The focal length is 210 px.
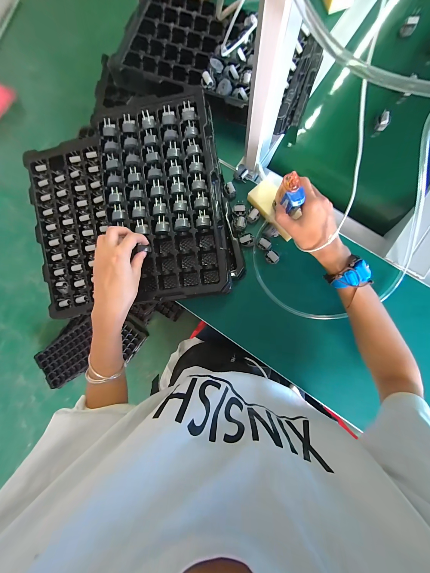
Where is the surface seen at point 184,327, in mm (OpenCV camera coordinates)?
(-156, 210, 1096)

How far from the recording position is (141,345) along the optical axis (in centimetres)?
116.7

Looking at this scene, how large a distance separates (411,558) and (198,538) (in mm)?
153

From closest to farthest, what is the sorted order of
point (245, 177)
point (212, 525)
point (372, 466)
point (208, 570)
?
point (208, 570) → point (212, 525) → point (372, 466) → point (245, 177)

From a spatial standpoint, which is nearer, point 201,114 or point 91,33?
point 201,114

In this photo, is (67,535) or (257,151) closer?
(67,535)

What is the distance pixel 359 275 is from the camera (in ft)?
1.06

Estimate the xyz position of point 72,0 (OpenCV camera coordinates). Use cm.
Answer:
(-91.6, -183.6, 136.0)

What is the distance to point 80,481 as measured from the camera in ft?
0.61

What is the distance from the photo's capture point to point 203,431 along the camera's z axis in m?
0.26

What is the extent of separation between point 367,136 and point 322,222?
1.013ft

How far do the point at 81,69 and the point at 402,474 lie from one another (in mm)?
2449

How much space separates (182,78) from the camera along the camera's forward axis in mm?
411

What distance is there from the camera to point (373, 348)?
335 millimetres

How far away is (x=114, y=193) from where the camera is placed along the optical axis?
0.38 metres

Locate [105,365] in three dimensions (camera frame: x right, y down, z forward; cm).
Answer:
(-16.7, 12.1, 32.5)

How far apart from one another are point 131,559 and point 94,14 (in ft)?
8.16

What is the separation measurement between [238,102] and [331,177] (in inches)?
12.77

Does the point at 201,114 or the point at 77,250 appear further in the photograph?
the point at 77,250

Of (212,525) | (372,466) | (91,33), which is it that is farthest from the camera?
(91,33)

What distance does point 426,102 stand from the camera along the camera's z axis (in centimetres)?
42.0

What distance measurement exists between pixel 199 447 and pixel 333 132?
0.69m

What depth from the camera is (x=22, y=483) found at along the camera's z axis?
19.9 centimetres
